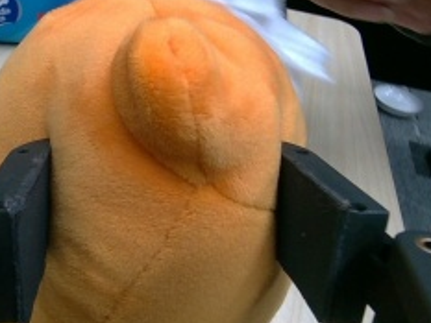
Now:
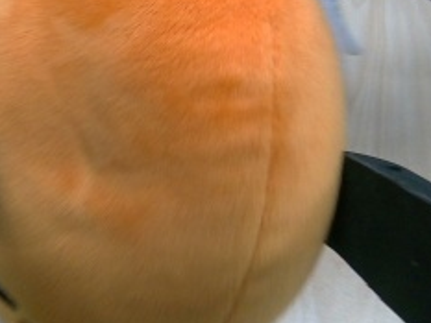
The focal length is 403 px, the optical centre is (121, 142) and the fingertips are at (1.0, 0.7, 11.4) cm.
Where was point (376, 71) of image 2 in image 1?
[308, 89]
